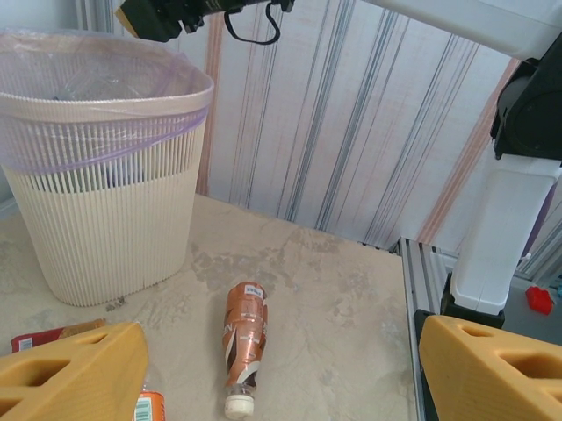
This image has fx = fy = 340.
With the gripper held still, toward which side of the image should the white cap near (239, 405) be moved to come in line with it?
right
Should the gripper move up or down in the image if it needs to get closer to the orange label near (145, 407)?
down
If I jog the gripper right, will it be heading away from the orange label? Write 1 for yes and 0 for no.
1
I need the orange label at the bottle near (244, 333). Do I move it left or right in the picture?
right
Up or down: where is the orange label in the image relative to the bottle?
down
